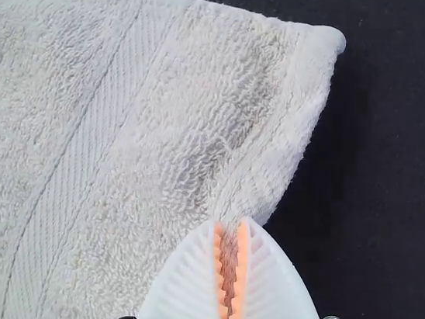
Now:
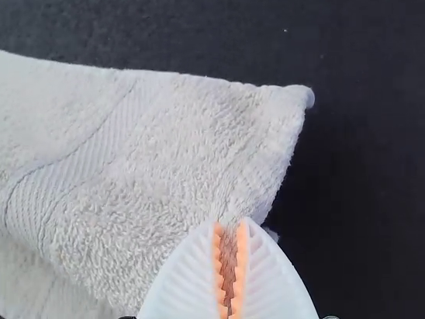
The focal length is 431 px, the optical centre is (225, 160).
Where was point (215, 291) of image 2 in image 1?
moved
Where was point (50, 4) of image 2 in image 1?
out of view
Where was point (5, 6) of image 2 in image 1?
out of view
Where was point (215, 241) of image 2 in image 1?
moved
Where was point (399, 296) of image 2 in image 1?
out of view
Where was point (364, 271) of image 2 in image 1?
out of view
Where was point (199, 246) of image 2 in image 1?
moved
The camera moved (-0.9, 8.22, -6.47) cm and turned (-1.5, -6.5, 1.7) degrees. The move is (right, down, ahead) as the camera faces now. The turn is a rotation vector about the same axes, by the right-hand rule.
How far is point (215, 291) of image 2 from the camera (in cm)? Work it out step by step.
Same point in image 1: it moved, so can't triangulate
Depth by eye ≈ 11.2 cm
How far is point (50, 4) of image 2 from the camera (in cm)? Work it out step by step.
Same point in image 1: out of view, so can't triangulate
Depth by eye ≈ 24.7 cm
